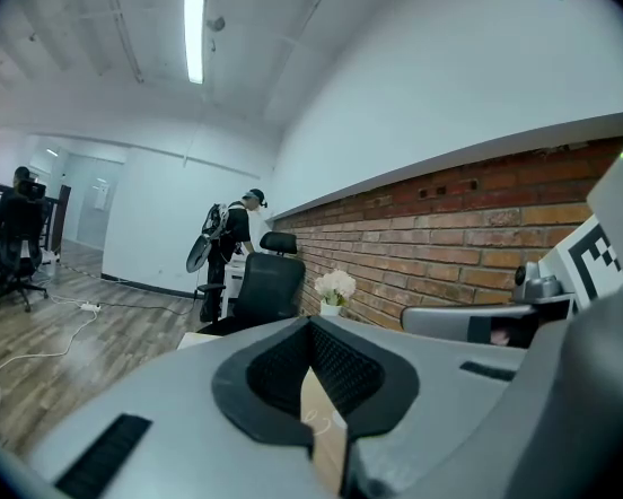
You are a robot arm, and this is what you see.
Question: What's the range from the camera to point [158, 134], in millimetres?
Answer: 1797

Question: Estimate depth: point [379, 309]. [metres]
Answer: 0.714

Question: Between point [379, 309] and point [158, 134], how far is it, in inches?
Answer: 143.2

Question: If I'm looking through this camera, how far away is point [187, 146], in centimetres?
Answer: 206.0

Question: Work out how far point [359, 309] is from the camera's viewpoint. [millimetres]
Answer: 821

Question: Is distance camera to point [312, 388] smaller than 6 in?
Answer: No.

